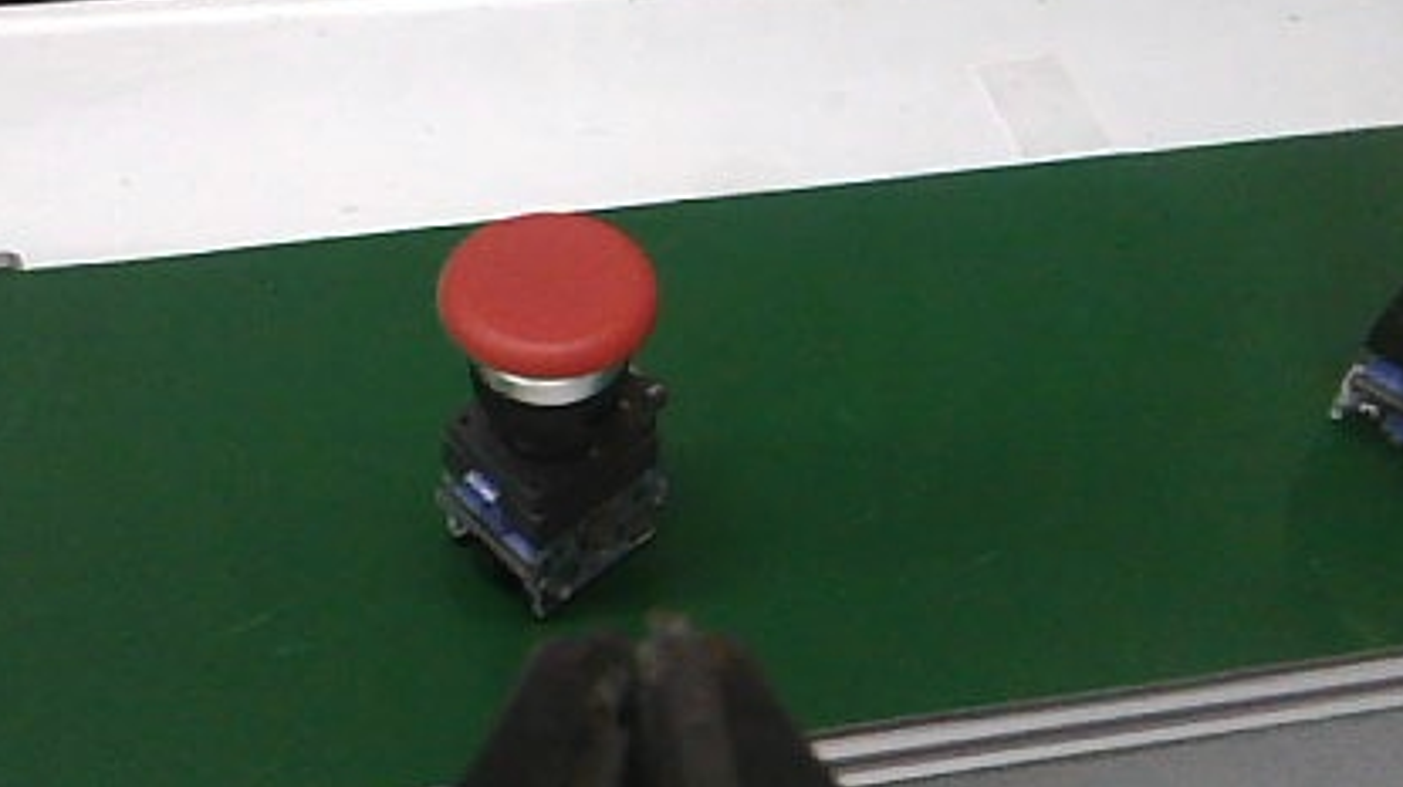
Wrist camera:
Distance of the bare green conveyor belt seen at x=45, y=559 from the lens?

Approx. 333 millimetres.

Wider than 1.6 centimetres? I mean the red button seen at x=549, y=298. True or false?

True.

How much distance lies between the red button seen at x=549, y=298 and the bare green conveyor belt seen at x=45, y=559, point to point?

Approx. 124 millimetres.

